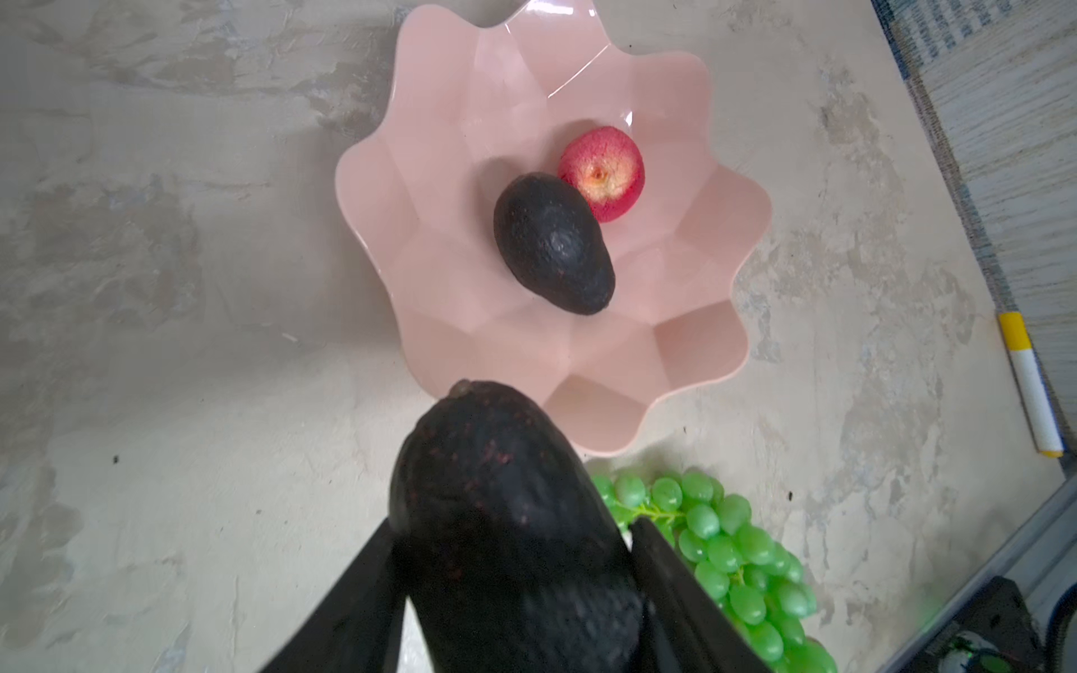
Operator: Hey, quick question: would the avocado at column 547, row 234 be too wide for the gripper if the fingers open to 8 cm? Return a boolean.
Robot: False
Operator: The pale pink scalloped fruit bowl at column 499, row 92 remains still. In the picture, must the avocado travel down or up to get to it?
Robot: Up.
